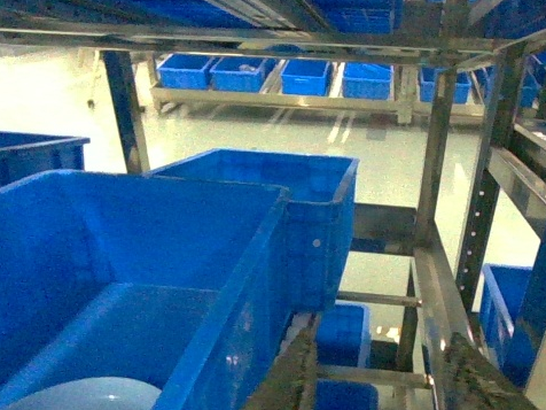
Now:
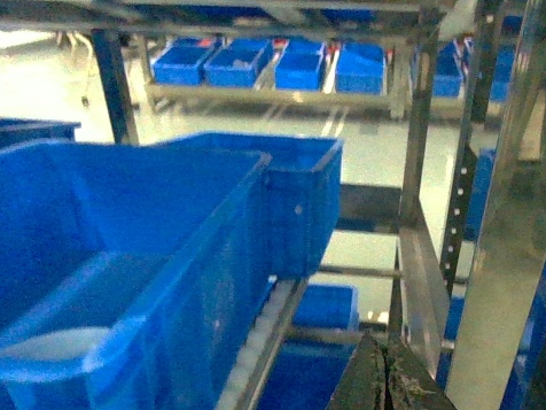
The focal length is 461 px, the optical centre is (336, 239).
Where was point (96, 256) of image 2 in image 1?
[108, 288]
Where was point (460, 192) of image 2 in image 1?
[477, 214]
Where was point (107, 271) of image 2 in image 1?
[119, 305]
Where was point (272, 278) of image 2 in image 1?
[289, 313]
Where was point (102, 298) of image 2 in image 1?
[115, 336]
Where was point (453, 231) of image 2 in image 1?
[469, 252]
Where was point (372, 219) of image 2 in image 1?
[383, 239]
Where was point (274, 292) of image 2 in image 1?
[291, 327]
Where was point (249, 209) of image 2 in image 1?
[270, 253]
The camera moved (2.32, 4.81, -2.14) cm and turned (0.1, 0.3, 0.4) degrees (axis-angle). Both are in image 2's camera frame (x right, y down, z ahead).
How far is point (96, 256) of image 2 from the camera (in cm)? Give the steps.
In image 1: (108, 288)
Lens distortion: small
With the camera's turn undone = (108, 288) rotated by (-0.1, -0.3, -0.4) degrees = (105, 291)
Disparity in y = 291 - 256 = 35 px
Pixels from centre = 291 - 239 = 52 px
Depth = (focal length × move down - pixels from centre × move ahead) / disparity = (461 × 4.81 - 52 × (-2.14)) / 35 = (2217.41 - (-111.28)) / 35 = 2328.69 / 35 = 66.5 cm
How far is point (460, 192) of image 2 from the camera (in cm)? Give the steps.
In image 1: (477, 214)
Lens distortion: small
With the camera's turn undone = (477, 214) rotated by (-0.1, -0.3, -0.4) degrees = (474, 214)
Disparity in y = 214 - 192 = 22 px
Pixels from centre = 214 - 239 = -25 px
Depth = (focal length × move down - pixels from centre × move ahead) / disparity = (461 × 4.81 - (-25) × (-2.14)) / 22 = (2217.41 - 53.5) / 22 = 2163.91 / 22 = 98.4 cm
